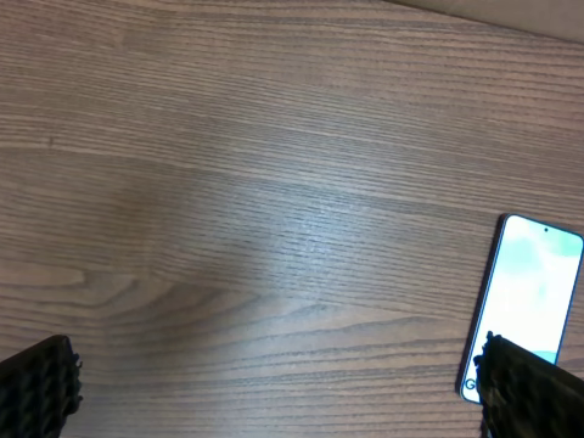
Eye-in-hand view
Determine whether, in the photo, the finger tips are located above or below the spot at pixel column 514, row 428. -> Above
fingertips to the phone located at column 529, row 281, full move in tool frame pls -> Right 8.6 inches, down 4.6 inches and forward 7.8 inches
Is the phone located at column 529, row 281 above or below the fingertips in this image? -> Above
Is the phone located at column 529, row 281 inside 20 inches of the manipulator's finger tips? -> Yes
